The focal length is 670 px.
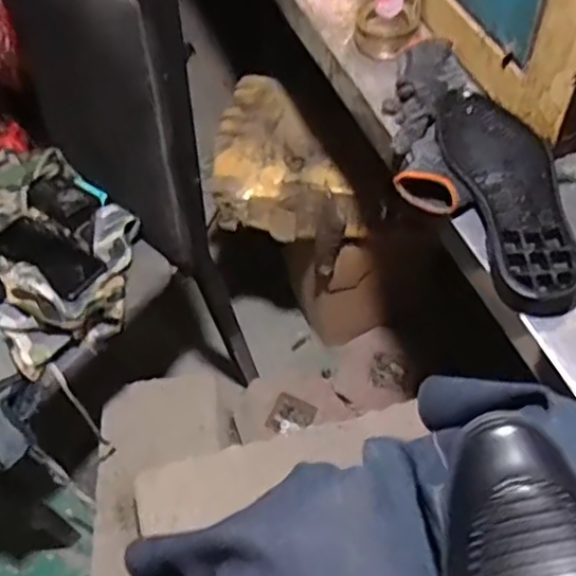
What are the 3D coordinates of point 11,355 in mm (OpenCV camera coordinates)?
(-361, 88, 883)

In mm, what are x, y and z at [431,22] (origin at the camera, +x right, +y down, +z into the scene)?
(170, -313, 803)

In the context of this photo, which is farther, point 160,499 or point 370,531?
point 160,499

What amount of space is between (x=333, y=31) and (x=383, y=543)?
2.169ft

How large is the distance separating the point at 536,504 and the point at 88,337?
73.7cm

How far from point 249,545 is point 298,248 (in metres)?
0.915

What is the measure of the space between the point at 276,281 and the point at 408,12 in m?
0.834

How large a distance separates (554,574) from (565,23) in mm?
480

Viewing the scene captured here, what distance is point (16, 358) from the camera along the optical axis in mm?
877

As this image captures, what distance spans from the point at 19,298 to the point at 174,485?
337 mm

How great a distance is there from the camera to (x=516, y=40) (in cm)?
67.5

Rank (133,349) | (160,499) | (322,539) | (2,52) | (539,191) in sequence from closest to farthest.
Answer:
(322,539) < (539,191) < (160,499) < (2,52) < (133,349)

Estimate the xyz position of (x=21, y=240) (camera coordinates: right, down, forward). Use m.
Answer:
(-0.629, -0.110, 1.609)

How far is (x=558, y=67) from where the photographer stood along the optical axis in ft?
2.039

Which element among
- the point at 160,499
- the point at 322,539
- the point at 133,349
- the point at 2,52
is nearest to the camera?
the point at 322,539

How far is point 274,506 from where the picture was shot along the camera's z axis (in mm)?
405

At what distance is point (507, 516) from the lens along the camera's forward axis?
313mm

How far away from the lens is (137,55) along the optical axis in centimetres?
77.1

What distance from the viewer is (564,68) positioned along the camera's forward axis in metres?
0.611

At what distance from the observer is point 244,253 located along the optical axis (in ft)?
5.051

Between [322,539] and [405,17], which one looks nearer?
[322,539]

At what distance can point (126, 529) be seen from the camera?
1.028m

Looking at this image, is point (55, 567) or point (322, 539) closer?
point (322, 539)
